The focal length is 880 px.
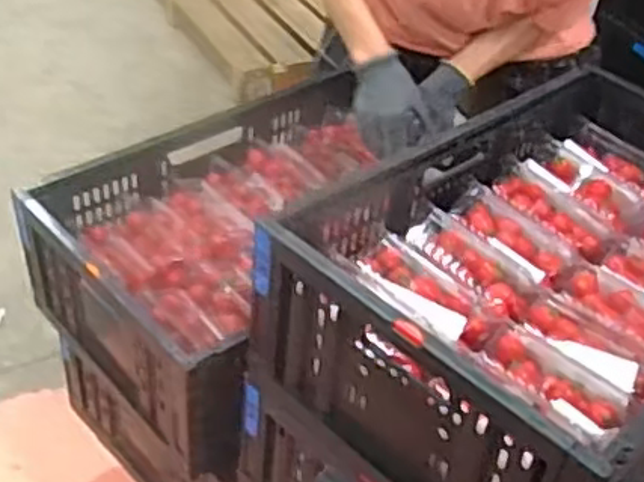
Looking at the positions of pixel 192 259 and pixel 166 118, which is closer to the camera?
pixel 192 259

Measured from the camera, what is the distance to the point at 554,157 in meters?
1.17

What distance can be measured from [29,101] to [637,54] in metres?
1.67

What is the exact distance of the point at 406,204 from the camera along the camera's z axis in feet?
3.23

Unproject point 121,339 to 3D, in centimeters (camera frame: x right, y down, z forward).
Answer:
(-26.0, 12.8, 117.1)

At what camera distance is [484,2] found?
1304 millimetres

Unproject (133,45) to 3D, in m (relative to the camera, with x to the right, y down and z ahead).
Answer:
(-0.594, -0.620, 2.831)

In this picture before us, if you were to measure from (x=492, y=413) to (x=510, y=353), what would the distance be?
0.557ft

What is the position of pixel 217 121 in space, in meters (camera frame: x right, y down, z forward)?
(-0.168, -0.195, 1.441)

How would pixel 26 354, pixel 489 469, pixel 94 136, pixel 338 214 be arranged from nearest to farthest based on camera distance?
pixel 489 469 < pixel 338 214 < pixel 26 354 < pixel 94 136

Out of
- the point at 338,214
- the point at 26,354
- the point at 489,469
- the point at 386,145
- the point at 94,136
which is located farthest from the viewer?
the point at 94,136

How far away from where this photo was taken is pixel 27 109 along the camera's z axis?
2.55m

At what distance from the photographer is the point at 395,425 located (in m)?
0.85

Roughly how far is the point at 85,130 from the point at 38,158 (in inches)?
6.33

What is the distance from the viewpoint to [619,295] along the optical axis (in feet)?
3.12

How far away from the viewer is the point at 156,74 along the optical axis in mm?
2714

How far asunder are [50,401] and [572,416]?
3.991 ft

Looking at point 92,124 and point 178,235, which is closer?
point 178,235

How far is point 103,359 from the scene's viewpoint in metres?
1.27

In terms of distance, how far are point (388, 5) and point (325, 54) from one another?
0.16 m

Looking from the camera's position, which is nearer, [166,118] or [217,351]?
[217,351]

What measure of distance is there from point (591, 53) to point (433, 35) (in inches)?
12.22

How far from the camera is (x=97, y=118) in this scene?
2554 millimetres
